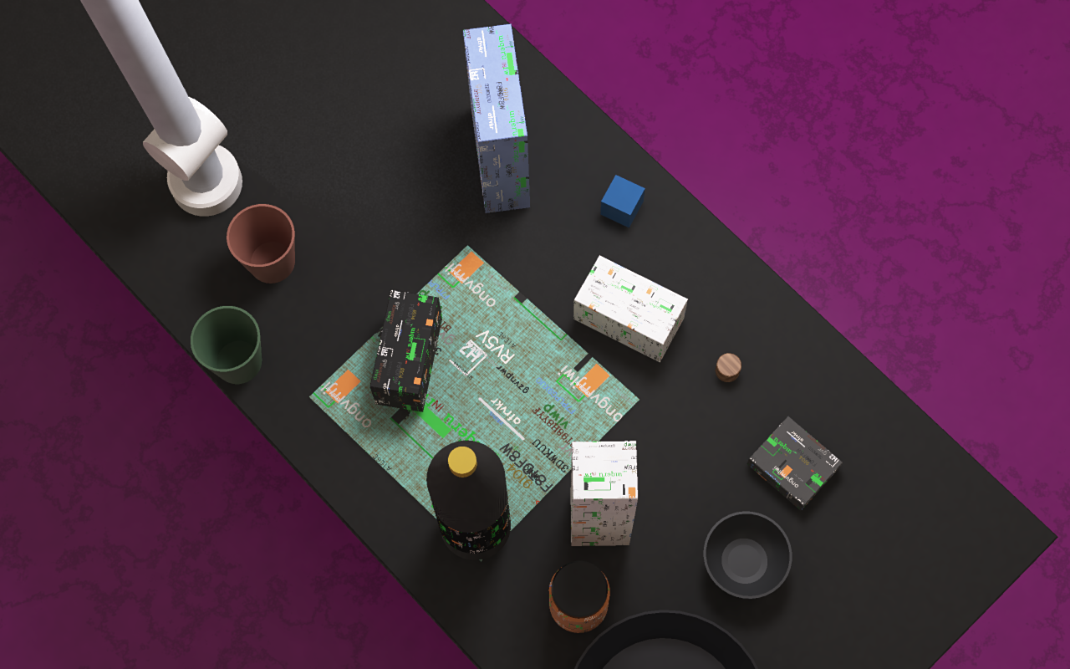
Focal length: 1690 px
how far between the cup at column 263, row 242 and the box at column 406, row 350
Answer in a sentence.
The Euclidean distance from the cup at column 263, row 242 to the box at column 406, row 350 measures 0.27 metres.
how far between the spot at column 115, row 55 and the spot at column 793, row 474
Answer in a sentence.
The Euclidean distance from the spot at column 115, row 55 to the spot at column 793, row 474 measures 0.95 metres.
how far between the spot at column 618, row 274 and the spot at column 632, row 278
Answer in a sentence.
The Euclidean distance from the spot at column 618, row 274 to the spot at column 632, row 278 measures 0.02 metres.
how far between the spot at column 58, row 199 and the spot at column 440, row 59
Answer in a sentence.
The Euclidean distance from the spot at column 58, row 199 to the spot at column 440, row 59 measures 0.55 metres.
